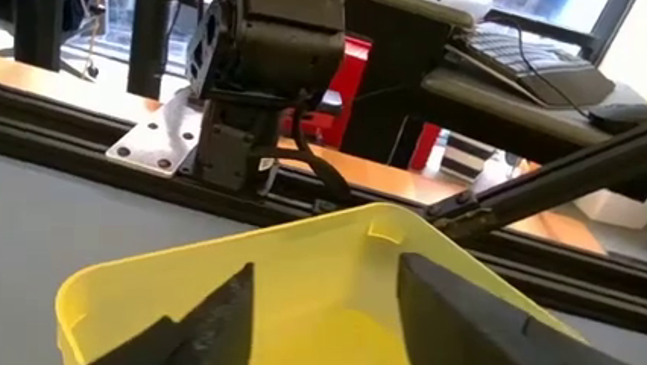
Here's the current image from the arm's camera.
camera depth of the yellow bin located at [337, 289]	0.277 metres
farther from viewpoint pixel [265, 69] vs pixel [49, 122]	pixel [49, 122]
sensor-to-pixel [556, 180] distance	0.321 metres
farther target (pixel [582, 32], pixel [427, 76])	pixel [582, 32]
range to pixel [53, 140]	0.329 metres
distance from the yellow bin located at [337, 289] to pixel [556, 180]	0.156 metres
